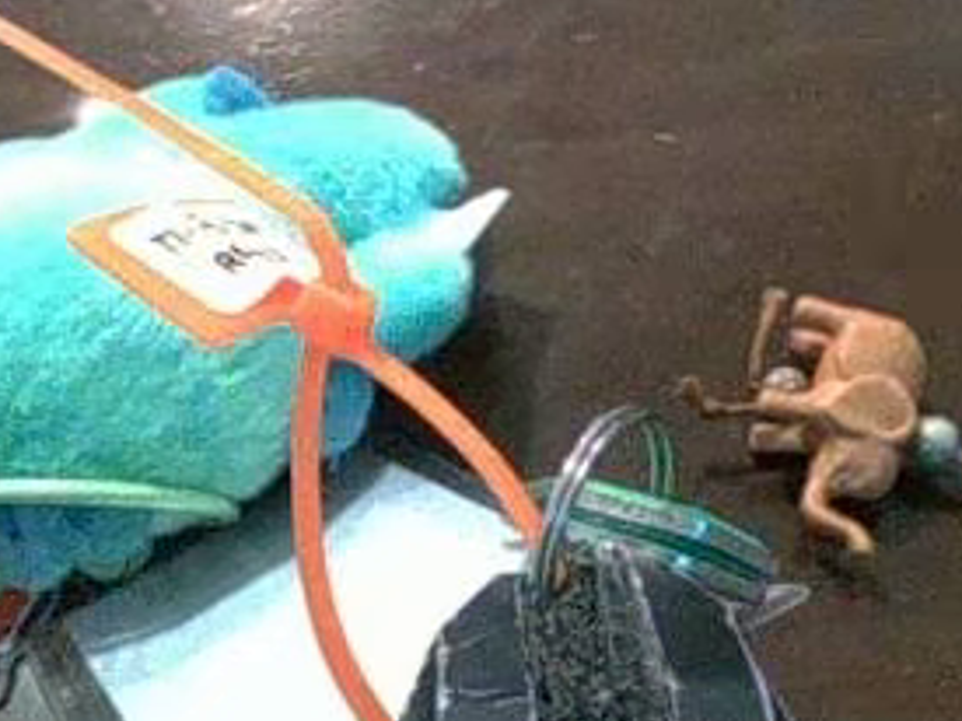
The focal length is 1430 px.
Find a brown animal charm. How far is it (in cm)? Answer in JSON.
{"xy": [841, 400], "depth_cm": 20.0}
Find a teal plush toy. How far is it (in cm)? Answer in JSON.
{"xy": [47, 411], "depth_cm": 18.4}
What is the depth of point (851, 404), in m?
0.200
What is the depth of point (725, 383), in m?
0.218
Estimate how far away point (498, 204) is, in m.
0.224
